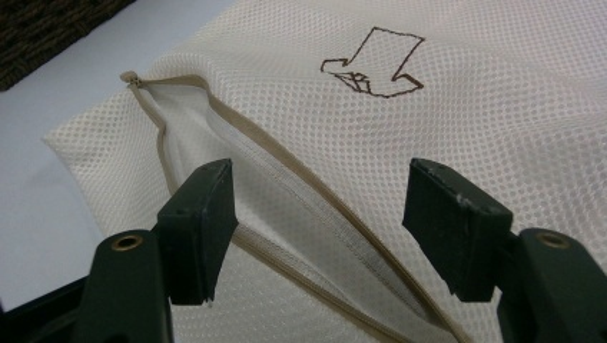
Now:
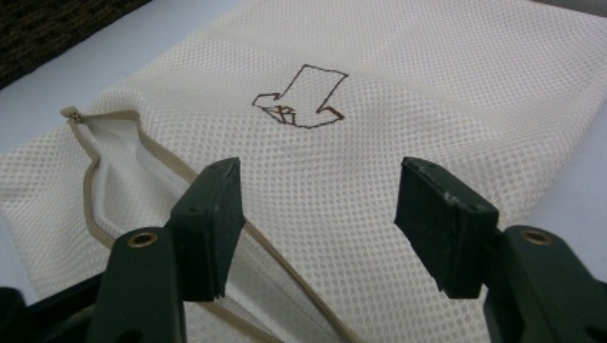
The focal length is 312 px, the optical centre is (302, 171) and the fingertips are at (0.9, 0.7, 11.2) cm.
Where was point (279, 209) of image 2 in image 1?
[359, 183]
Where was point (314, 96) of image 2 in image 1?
[387, 62]
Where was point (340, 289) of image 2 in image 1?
[429, 269]
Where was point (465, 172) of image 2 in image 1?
[564, 150]
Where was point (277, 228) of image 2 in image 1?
[359, 202]
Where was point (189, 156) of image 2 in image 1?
[266, 124]
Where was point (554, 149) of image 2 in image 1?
out of view
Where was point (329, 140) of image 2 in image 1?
[408, 111]
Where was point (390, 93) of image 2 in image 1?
[473, 60]
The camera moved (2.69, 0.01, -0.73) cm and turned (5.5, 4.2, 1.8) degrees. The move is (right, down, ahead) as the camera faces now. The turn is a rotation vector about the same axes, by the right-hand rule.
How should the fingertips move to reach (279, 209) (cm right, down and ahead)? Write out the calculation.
Same point in image 1: (359, 183)
Lens distortion: small
Corrected for the turn = (359, 183) rotated by (-5.5, -4.2, -1.8) degrees = (337, 211)
Parallax in x = 337 - 279 = 58 px
Pixels from centre = 337 - 302 = 35 px
Depth = (focal length * move right - pixels from centre * move ahead) / parallax = (312 * 2.69 - 35 * (-0.73)) / 58 = (839.28 - (-25.55)) / 58 = 864.83 / 58 = 14.9 cm
Right of the camera = (x - centre x) * depth / focal length = (279 - 302) * 14.9 / 312 = -1.1 cm
Down from the camera = (y - centre y) * depth / focal length = (209 - 171) * 14.9 / 312 = 1.8 cm
Offset = (right, down, depth) - fingertips = (-1.1, 1.8, 14.9) - (0.9, 0.7, 11.2) = (-2.0, 1.1, 3.7) cm
Between the fingers? no
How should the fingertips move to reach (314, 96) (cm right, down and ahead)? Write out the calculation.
Same point in image 1: (387, 62)
Lens distortion: small
Corrected for the turn = (387, 62) rotated by (-5.5, -4.2, -1.8) degrees = (358, 94)
Parallax in x = 358 - 314 = 44 px
Pixels from centre = 358 - 302 = 56 px
Depth = (focal length * move right - pixels from centre * move ahead) / parallax = (312 * 2.69 - 56 * (-0.73)) / 44 = (839.28 - (-40.88)) / 44 = 880.16 / 44 = 20.0 cm
Right of the camera = (x - centre x) * depth / focal length = (314 - 302) * 20.0 / 312 = 0.8 cm
Down from the camera = (y - centre y) * depth / focal length = (96 - 171) * 20.0 / 312 = -4.8 cm
Offset = (right, down, depth) - fingertips = (0.8, -4.8, 20.0) - (0.9, 0.7, 11.2) = (-0.1, -5.5, 8.8) cm
Between the fingers? no
